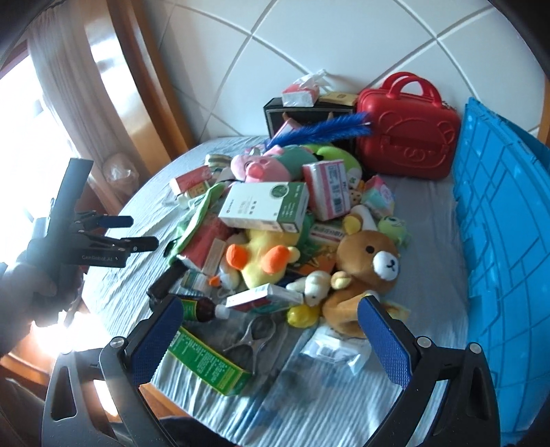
**how far apart point (387, 391) and the green carton seen at (206, 361)
Answer in millimetres. Format: JSON**
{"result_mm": 300}

**Give me the direct distance from point (218, 121) to point (348, 234). Answer in millimetres. Format: JSON**
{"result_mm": 851}

**In this photo, does point (444, 179) lie less than 1000 mm from the point the shot was taken from? Format: JSON**
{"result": true}

**the depth at the brown teddy bear (millimetres)? Format: JSON**
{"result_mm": 292}

**what depth is the yellow duck plush at
Answer in millimetres. Format: JSON**
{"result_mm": 344}

